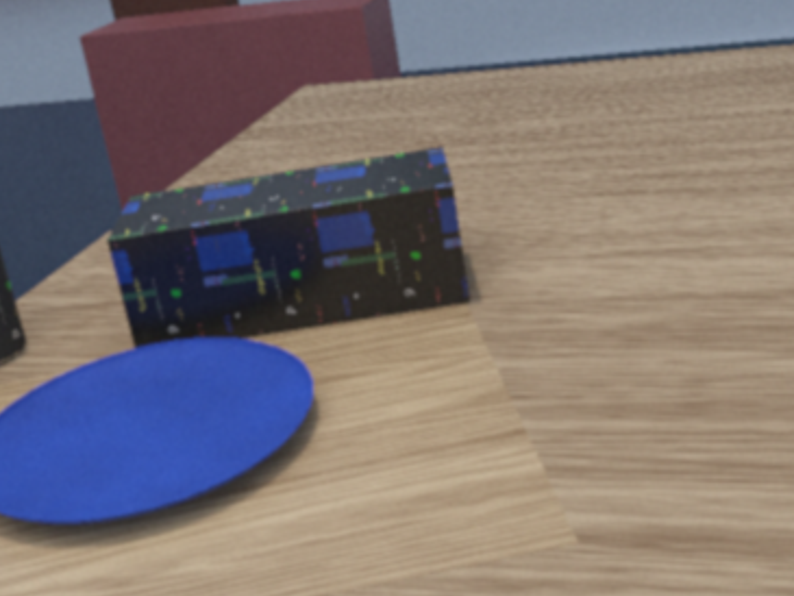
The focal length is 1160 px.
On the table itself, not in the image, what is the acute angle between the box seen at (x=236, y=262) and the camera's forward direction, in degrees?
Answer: 88
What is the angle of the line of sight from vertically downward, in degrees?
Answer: 67
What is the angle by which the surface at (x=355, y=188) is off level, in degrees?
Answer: 1
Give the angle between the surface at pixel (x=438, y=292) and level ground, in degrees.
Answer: 90
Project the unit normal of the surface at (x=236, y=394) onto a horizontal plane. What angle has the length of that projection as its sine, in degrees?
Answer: 1
